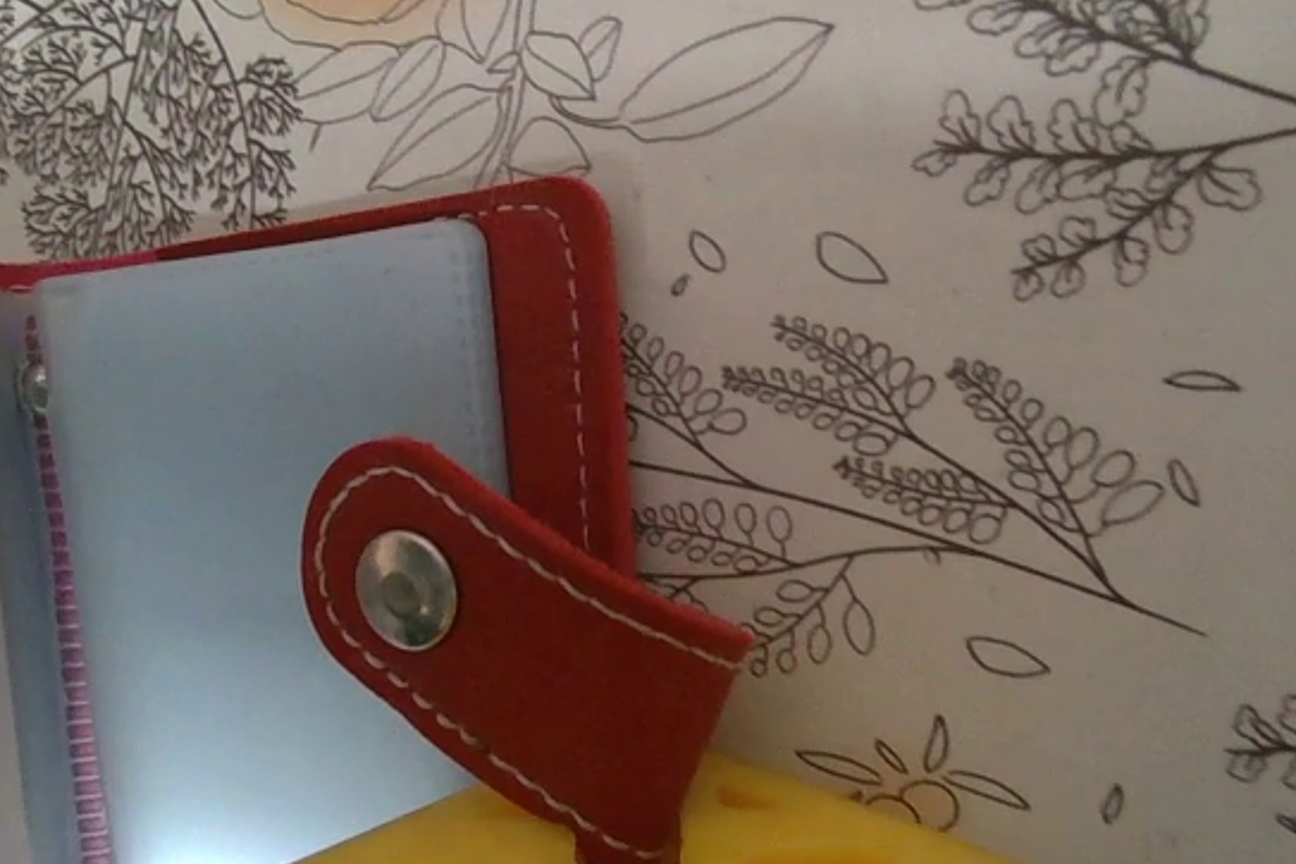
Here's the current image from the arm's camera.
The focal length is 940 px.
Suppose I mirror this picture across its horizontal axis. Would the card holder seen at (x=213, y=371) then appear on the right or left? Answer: left
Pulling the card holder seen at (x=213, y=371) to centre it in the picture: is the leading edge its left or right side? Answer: right
